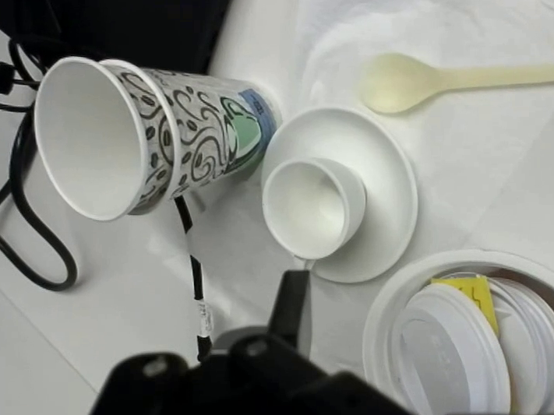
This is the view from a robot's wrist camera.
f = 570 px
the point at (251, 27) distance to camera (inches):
15.2
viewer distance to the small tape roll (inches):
small tape roll not visible
